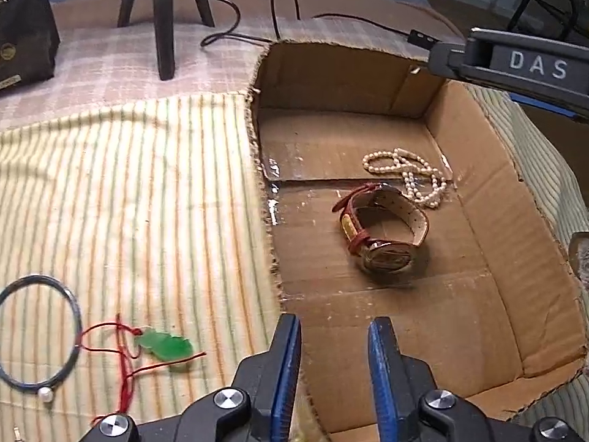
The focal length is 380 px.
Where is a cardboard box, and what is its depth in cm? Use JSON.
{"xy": [485, 304], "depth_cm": 24.2}
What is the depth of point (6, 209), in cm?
19.1
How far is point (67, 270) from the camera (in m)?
0.19
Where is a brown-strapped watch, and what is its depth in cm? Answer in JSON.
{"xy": [379, 255], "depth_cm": 22.6}
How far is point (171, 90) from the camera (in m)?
0.29
